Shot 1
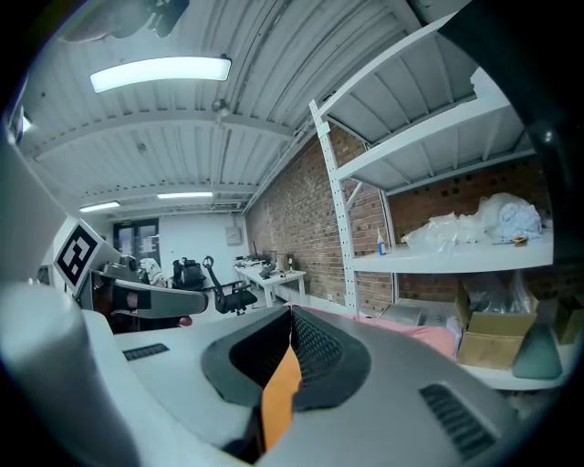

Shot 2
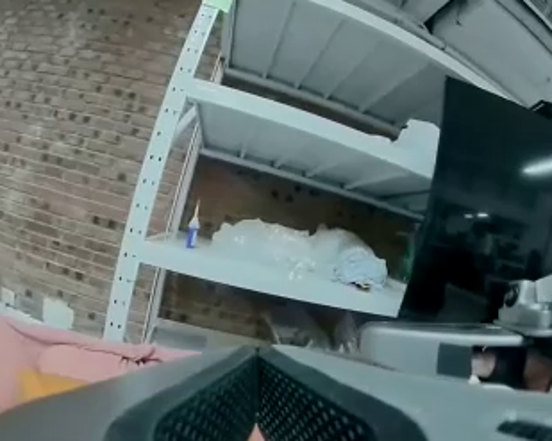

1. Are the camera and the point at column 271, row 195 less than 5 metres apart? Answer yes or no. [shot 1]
yes
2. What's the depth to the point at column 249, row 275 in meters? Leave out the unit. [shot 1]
2.14
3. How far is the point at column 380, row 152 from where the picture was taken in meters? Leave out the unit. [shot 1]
0.42
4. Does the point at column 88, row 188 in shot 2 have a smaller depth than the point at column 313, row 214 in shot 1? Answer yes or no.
yes
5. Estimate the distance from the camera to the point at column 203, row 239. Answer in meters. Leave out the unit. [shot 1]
4.12
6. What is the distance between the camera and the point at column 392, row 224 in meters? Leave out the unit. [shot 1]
0.95
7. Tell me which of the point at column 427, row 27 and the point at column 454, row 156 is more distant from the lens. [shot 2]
point at column 427, row 27
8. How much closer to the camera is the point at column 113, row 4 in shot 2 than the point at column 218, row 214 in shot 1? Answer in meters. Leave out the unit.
3.32
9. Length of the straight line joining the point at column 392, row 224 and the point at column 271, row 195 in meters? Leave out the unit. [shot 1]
2.40
